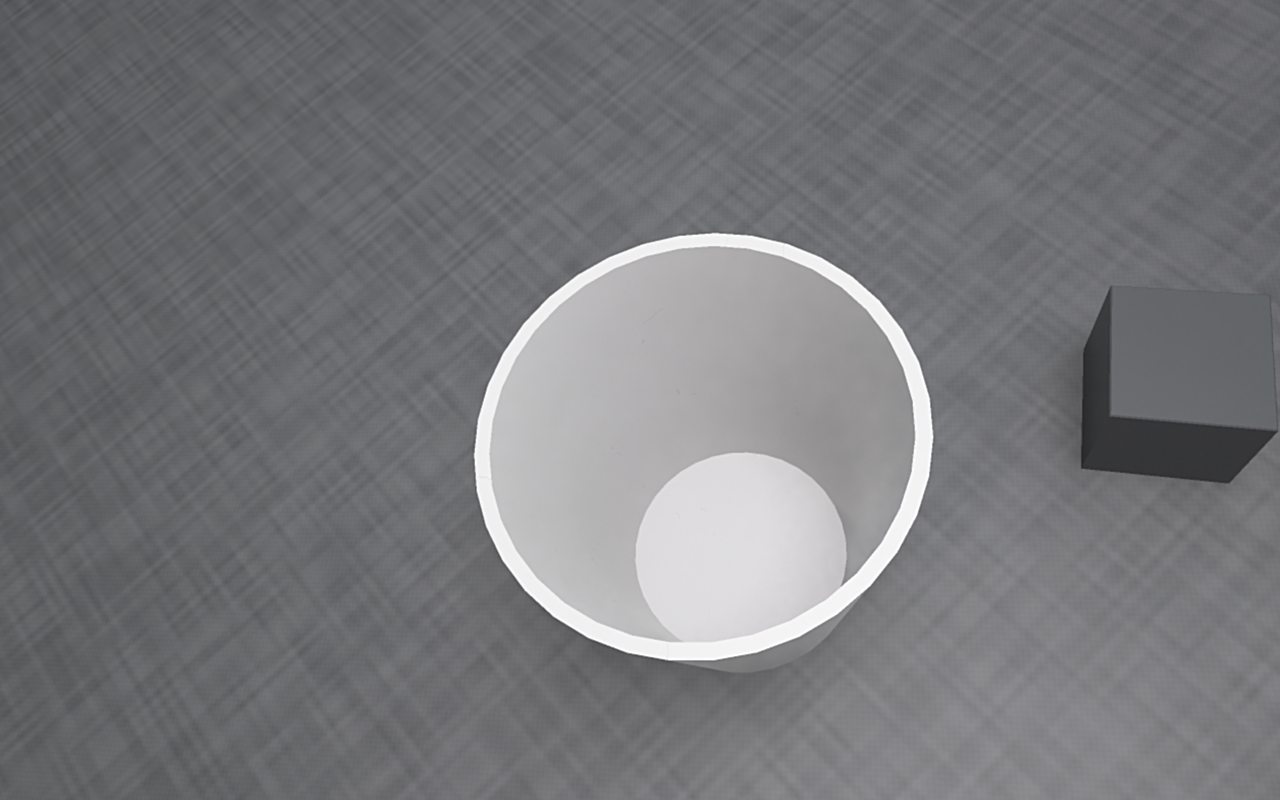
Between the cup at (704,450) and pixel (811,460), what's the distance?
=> 2.9 centimeters.
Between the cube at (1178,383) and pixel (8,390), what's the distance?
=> 35.1 centimeters.
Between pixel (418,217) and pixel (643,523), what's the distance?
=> 13.6 centimeters.
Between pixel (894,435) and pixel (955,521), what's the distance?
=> 7.2 centimeters.
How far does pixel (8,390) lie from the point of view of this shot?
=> 34.4 centimeters.
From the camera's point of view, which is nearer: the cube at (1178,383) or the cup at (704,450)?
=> The cube.
